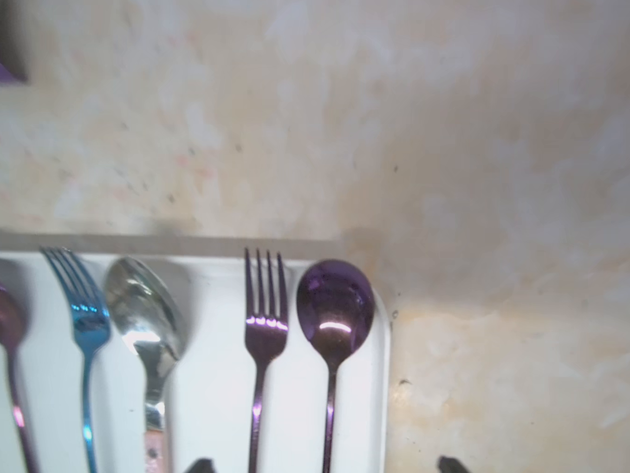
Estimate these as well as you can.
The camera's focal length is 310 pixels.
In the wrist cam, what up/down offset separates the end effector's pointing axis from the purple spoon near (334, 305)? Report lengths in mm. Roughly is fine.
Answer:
12 millimetres up.
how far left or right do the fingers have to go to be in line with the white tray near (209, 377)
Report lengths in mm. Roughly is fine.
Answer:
71 millimetres left.
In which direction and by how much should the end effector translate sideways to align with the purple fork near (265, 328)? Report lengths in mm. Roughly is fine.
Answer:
37 millimetres left.
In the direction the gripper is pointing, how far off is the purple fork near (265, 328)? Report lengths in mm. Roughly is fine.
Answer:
76 millimetres.
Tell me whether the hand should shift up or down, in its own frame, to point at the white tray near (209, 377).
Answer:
Down.
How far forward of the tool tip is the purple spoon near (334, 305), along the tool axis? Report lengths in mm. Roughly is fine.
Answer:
62 millimetres.
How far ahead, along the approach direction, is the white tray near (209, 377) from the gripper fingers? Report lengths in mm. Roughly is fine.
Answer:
74 millimetres.
